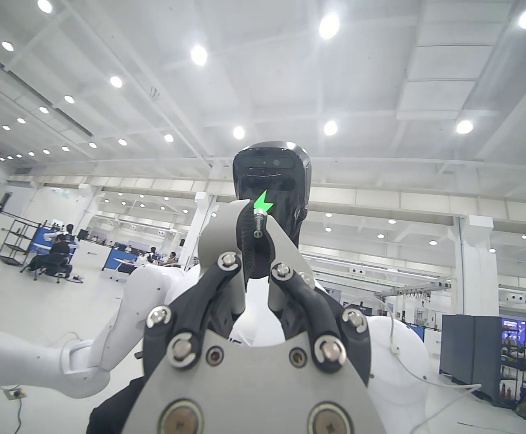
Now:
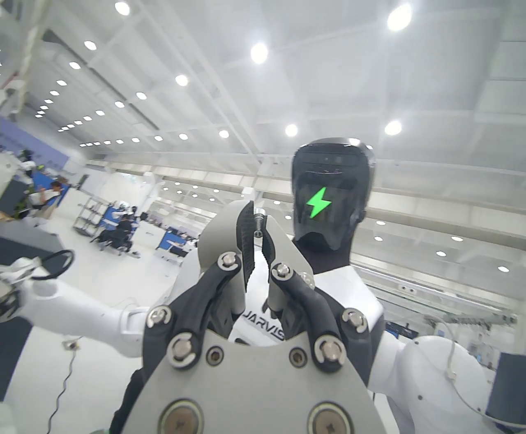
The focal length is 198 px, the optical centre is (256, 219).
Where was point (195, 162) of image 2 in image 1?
[140, 169]
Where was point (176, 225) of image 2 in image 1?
[123, 240]
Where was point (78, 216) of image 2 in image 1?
[3, 243]
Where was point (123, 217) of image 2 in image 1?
[57, 238]
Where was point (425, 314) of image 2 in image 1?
[374, 291]
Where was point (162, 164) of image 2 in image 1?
[100, 173]
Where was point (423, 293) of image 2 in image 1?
[371, 273]
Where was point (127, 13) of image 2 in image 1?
[49, 11]
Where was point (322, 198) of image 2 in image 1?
[264, 200]
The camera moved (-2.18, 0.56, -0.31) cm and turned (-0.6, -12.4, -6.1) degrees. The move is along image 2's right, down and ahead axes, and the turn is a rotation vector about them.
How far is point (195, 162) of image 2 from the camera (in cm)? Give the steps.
Same point in image 1: (140, 169)
Lens distortion: small
Without the rotation = (140, 169) rotated by (0.6, 12.4, 6.1) degrees = (197, 163)
Parallax in x = 197 - 195 = 2 px, too small to triangulate
Estimated depth ~ 711.1 cm
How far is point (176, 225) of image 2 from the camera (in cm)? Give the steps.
Same point in image 1: (123, 240)
Lens distortion: small
Without the rotation = (123, 240) rotated by (0.6, 12.4, 6.1) degrees = (177, 225)
Parallax in x = 177 - 176 = 1 px, too small to triangulate
Estimated depth ~ 703.0 cm
